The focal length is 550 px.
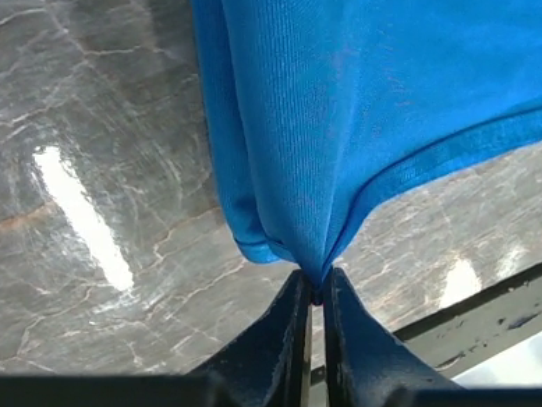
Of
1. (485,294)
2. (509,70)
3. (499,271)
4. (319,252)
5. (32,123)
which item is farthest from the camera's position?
(485,294)

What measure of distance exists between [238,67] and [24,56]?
0.141 feet

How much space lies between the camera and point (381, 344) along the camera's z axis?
0.300 feet

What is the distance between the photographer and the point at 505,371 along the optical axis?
1.577 ft

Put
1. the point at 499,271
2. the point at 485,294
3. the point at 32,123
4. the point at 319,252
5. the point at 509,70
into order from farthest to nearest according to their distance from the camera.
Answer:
1. the point at 485,294
2. the point at 499,271
3. the point at 509,70
4. the point at 319,252
5. the point at 32,123

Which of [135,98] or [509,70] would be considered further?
[509,70]

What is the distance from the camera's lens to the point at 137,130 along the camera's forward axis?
0.441 feet

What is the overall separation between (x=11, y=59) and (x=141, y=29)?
25 mm

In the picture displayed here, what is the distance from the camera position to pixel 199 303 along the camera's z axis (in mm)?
200

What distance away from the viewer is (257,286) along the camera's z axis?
208 mm

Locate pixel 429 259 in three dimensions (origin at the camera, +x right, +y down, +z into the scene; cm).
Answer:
(7.6, 2.7, 25.4)

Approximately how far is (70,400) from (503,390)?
0.027m

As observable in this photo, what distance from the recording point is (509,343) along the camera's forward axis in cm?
41.7

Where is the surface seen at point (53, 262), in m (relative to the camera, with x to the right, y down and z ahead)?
(-0.060, 0.016, 0.156)

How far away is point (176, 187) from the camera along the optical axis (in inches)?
6.04

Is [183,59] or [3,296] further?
[3,296]

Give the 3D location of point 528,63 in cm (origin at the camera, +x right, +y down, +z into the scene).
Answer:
(8.4, -4.6, 17.1)

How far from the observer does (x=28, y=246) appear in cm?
14.8

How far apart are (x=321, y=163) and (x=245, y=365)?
0.068 meters

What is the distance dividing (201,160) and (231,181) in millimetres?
10

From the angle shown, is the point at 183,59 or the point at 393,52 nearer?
the point at 183,59

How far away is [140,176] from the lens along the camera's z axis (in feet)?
0.477

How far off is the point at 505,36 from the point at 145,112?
0.106 metres
